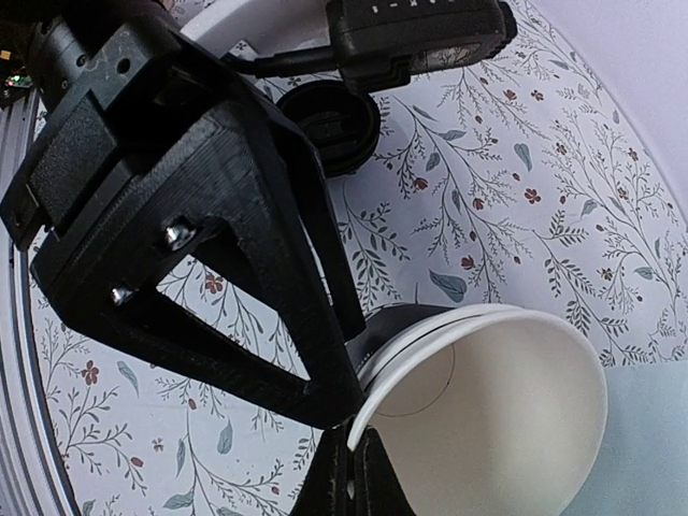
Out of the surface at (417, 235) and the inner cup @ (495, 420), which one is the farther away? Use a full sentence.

Of the surface at (417, 235) and the inner cup @ (495, 420), the more distant from the viewpoint is the surface at (417, 235).

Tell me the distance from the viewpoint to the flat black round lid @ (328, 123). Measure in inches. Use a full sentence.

The range from the camera to the flat black round lid @ (328, 123) is 11.8 in.

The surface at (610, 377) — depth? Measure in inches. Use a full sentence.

From the lens, the surface at (610, 377) is about 10.2 in away.

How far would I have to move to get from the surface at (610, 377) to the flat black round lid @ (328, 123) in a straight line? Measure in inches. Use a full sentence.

From the surface at (610, 377) to the flat black round lid @ (328, 123) it is 13.4 in.

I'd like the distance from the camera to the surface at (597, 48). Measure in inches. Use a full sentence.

The image puts the surface at (597, 48) at a depth of 14.9 in.

